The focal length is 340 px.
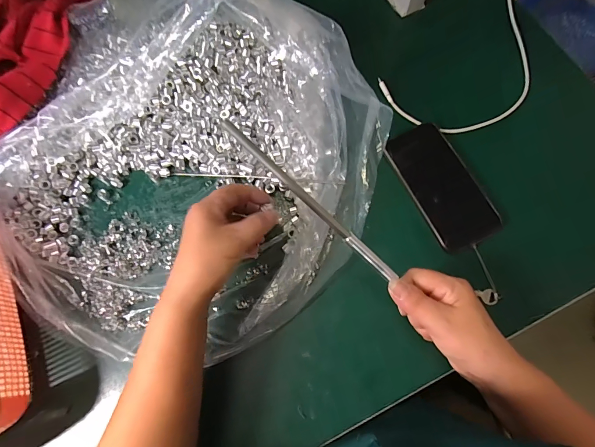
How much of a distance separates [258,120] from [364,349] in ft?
0.996

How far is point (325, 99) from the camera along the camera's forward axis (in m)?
0.422

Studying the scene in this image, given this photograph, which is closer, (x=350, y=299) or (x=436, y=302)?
(x=436, y=302)

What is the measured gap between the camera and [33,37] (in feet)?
1.426

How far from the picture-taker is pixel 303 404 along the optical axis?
36.1 centimetres

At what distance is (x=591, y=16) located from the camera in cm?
108.2

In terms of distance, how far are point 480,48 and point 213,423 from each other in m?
0.566

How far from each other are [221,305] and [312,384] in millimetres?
133

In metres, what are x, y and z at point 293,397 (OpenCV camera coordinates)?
(-0.004, 0.185, 0.365)

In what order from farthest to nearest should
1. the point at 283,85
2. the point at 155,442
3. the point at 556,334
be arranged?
the point at 556,334 → the point at 283,85 → the point at 155,442

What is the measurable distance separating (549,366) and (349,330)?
108.0 cm

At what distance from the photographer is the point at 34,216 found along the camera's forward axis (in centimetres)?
42.8

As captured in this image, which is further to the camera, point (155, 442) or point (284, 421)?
point (284, 421)

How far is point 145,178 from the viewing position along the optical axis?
44.9 cm

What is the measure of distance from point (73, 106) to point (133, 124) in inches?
3.00

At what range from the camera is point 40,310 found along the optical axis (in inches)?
15.07

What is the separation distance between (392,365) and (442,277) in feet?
0.362

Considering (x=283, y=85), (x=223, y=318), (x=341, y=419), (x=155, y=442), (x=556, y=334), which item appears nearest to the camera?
(x=155, y=442)

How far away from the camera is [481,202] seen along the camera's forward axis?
0.404 meters

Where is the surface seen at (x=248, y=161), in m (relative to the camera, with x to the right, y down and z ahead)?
(-0.061, -0.077, 0.428)

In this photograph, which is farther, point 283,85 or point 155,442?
point 283,85

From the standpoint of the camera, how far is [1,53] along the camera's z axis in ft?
1.392

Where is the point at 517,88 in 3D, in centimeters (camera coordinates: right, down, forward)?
(28.6, -17.6, 44.1)
